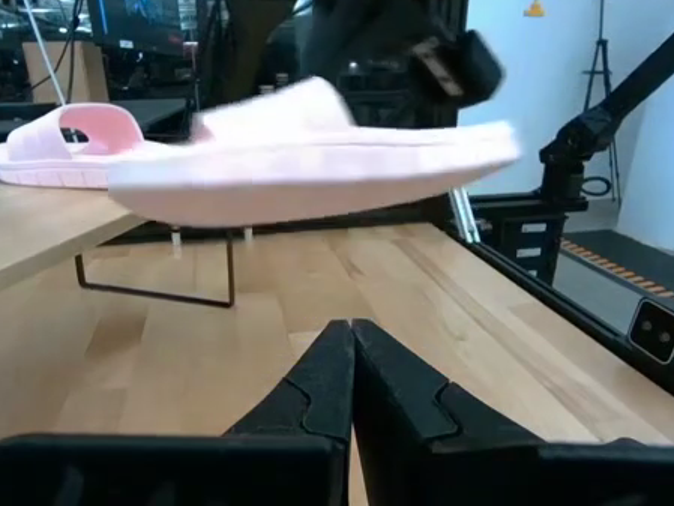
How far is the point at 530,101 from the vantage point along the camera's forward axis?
3393 mm

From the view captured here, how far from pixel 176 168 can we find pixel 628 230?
4081mm

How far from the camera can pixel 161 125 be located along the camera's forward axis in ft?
3.513

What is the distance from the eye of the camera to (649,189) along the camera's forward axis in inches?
137.60

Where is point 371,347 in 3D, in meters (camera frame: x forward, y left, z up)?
(0.087, -0.006, -0.017)

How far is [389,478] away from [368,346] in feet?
0.074

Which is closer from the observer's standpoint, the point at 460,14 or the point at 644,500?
the point at 644,500

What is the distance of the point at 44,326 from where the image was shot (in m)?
0.476

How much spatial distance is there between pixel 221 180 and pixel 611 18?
3861 mm

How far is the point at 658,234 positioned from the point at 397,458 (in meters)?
4.116

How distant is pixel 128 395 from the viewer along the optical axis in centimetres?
37.9

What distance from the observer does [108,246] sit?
695mm

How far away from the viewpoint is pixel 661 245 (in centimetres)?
351.8

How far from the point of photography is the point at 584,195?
0.909 metres

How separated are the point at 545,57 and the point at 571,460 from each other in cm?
377.1

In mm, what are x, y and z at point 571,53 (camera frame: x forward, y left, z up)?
(3317, -1547, 1326)

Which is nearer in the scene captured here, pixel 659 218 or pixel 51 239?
pixel 51 239

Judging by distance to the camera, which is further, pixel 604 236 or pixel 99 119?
pixel 604 236

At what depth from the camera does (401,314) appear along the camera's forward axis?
0.517m

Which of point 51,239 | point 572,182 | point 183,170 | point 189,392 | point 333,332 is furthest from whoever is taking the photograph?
point 572,182

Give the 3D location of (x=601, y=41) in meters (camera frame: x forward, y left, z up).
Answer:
(3.314, -1.739, 1.400)

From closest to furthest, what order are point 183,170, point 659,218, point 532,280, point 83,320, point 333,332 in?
point 333,332 < point 183,170 < point 83,320 < point 532,280 < point 659,218

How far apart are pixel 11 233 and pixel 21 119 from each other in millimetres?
866
